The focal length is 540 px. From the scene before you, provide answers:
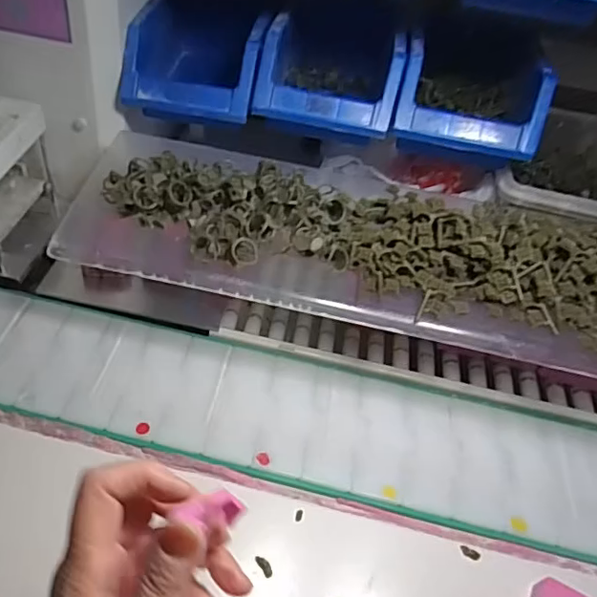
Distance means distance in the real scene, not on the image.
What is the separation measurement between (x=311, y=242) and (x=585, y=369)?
213 millimetres

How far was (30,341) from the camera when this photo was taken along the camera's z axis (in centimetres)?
43.4

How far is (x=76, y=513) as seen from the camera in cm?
20.4

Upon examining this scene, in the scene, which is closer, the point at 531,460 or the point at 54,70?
the point at 531,460

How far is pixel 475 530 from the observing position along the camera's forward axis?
0.40 metres

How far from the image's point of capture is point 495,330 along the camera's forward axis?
0.41 m

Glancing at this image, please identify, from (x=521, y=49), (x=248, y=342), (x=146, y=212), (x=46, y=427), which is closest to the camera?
(x=46, y=427)

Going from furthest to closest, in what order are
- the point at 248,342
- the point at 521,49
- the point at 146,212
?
the point at 521,49
the point at 248,342
the point at 146,212

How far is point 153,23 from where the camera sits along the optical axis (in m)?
0.55

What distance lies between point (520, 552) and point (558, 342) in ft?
0.51

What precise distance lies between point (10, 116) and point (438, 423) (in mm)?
466

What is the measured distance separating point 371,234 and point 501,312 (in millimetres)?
111

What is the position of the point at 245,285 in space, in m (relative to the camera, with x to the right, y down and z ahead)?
(-0.043, -0.008, 0.407)

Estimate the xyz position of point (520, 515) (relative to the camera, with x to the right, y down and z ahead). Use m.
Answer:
(0.160, 0.163, 0.409)

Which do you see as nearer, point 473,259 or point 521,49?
point 473,259

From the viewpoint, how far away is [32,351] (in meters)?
0.43

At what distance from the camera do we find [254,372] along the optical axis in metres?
0.46

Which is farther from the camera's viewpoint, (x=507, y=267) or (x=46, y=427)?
(x=507, y=267)

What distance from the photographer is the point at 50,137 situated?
21.10 inches

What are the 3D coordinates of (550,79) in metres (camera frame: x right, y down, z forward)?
(0.204, -0.177, 0.510)

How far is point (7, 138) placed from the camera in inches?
18.45

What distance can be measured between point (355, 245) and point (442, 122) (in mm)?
163

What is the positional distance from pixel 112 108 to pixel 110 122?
0.046ft
